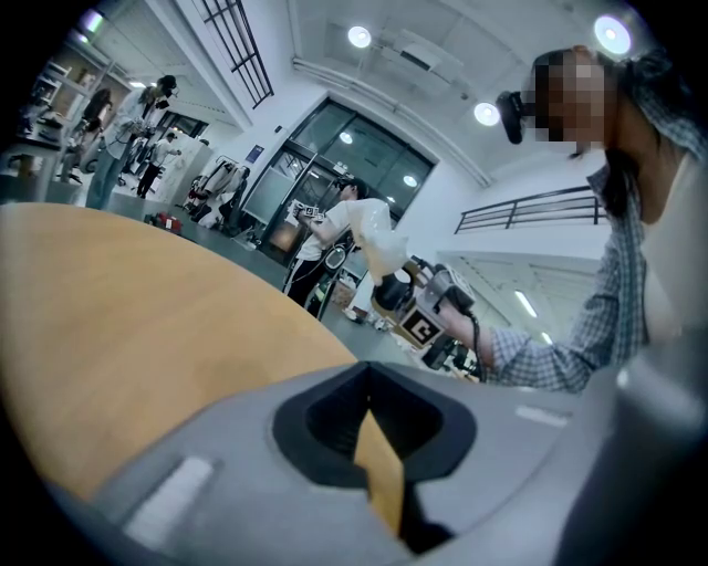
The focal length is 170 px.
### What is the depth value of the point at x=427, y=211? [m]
Its depth is about 2.657 m.

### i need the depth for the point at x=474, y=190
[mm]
2732 mm or so.

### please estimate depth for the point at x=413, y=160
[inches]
Looks like 105.4 in.

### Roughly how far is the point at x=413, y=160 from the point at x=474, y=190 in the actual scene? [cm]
My estimate is 136.7 cm.

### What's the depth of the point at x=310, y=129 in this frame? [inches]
Its depth is about 93.8 in.

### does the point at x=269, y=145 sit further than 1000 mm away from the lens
Yes

